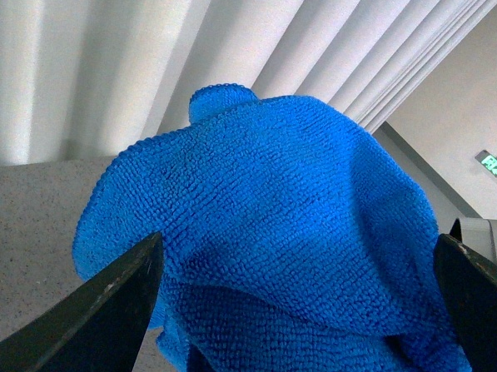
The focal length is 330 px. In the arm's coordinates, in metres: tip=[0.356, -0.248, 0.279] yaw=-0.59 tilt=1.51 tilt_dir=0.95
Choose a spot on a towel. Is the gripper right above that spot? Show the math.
Towel: at (275, 213)
Spot straight below the gripper: (280, 266)
Error right in the image ~ -0.005 m
Error up in the image ~ 0.016 m
Image right, in the arm's axes = (cos(yaw), sin(yaw)) = (cos(-0.59), sin(-0.59)) = (0.831, -0.556)
Image up, in the arm's axes = (-sin(yaw), cos(yaw)) = (0.556, 0.831)
Move = error right * image right + error up * image up = -0.005 * (0.831, -0.556) + 0.016 * (0.556, 0.831) = (0.005, 0.016) m
New position = tip + move = (0.356, -0.248) + (0.005, 0.016) = (0.361, -0.232) m
Distance to move = sqrt(0.005**2 + 0.016**2) = 0.017 m
Lined up (within 0.02 m)? 0.017 < 0.02, so yes
